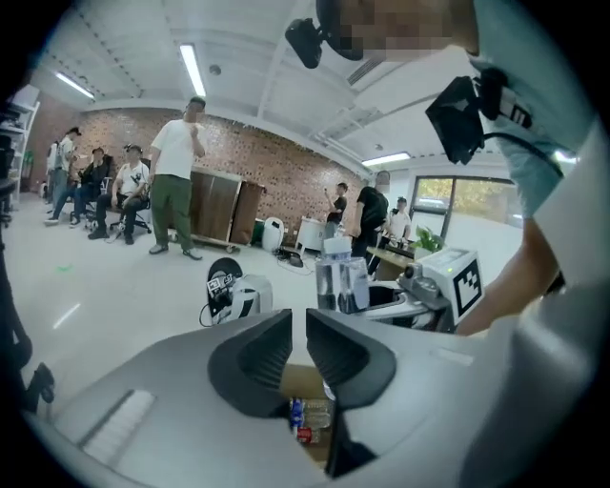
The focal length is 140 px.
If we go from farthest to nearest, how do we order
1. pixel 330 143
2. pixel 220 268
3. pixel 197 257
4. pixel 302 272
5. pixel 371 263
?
pixel 330 143
pixel 371 263
pixel 302 272
pixel 197 257
pixel 220 268

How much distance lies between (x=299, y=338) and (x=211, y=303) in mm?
612

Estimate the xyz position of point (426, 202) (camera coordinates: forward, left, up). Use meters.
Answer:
(2.715, -2.930, 0.904)

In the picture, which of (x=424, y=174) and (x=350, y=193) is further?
(x=350, y=193)

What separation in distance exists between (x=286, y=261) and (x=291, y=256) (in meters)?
0.140

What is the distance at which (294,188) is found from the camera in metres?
3.286

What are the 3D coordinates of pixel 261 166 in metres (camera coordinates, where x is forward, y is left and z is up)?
(2.882, 0.892, 1.633)

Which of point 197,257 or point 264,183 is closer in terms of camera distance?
point 197,257

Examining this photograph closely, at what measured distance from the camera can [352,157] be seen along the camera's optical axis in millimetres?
3370

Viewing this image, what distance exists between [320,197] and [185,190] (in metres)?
2.987

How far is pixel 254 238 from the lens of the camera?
2.770 metres

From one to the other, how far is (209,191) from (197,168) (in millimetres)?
355

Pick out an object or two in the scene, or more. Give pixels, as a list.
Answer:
- held bottle (341, 276)

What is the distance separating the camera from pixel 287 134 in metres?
2.868

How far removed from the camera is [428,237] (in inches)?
26.60

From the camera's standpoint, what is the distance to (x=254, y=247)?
2.645m

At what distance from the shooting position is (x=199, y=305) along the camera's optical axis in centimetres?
86.1

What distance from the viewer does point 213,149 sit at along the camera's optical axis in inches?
94.83
